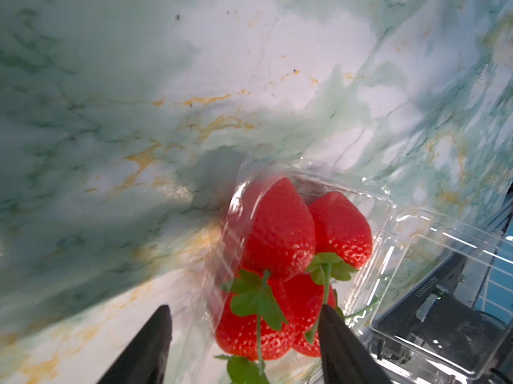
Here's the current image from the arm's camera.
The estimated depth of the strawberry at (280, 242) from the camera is 0.108 meters.
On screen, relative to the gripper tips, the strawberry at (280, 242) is higher.
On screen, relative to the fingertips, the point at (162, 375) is lower.
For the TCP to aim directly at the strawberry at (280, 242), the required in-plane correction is 0.017 meters right and 0.016 meters up.
